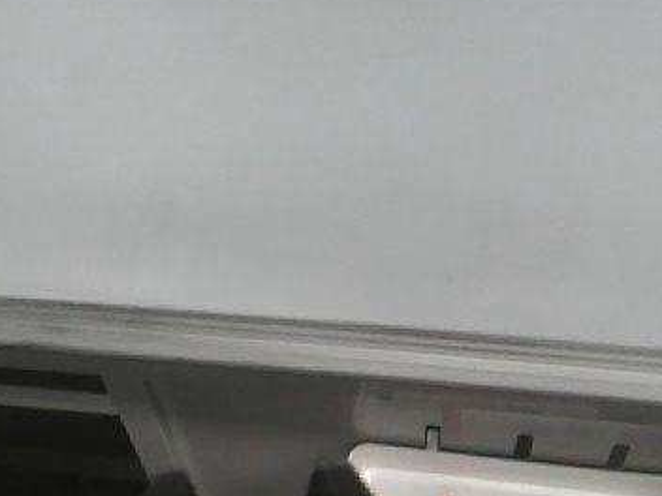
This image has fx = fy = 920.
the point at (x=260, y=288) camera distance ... 317 millimeters
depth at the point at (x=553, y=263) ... 296 millimeters
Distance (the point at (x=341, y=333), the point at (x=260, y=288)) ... 32 millimeters
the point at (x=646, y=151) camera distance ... 279 millimeters
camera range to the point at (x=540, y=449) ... 428 millimeters
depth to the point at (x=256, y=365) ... 322 millimeters
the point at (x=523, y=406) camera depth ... 326 millimeters
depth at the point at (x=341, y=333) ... 317 millimeters
